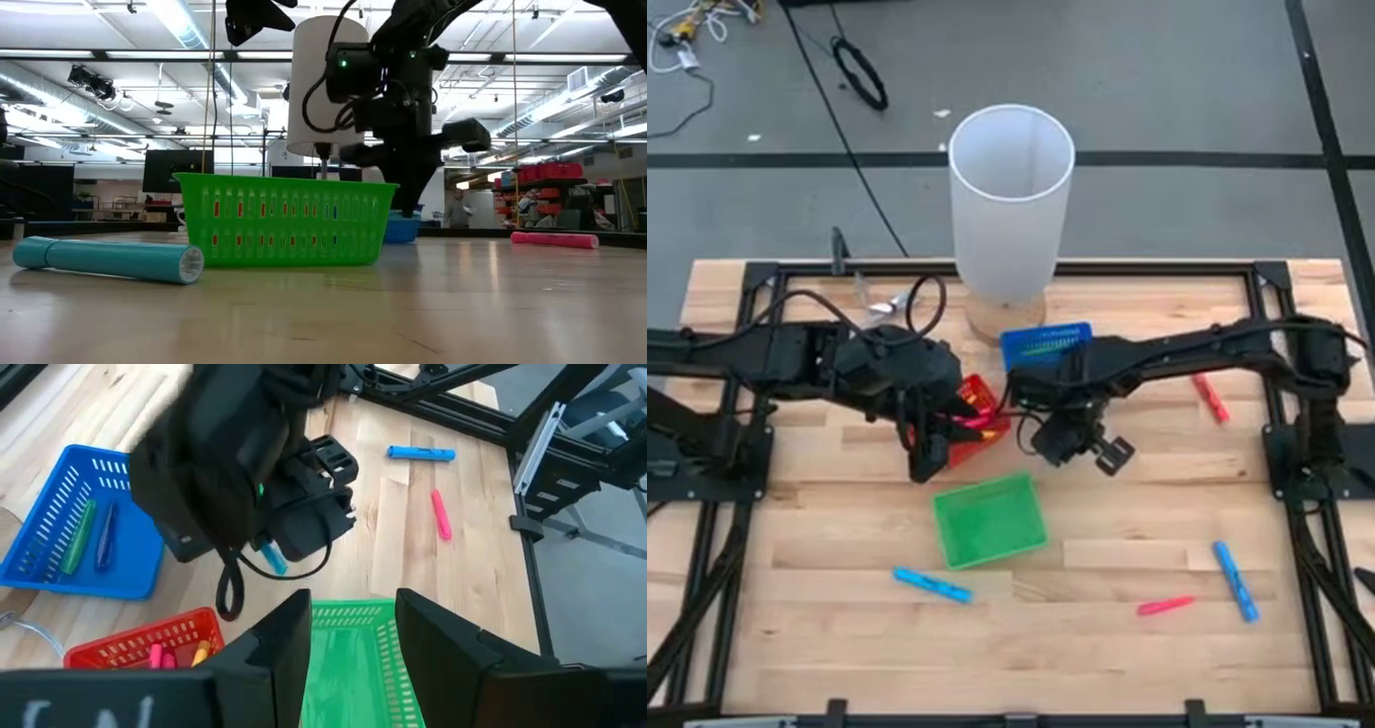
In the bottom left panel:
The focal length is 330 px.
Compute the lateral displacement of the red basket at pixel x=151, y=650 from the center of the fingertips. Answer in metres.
0.166 metres to the left
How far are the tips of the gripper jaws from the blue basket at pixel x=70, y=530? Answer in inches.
about 14.1 inches
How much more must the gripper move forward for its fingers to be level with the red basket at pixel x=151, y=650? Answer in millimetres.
about 145 millimetres
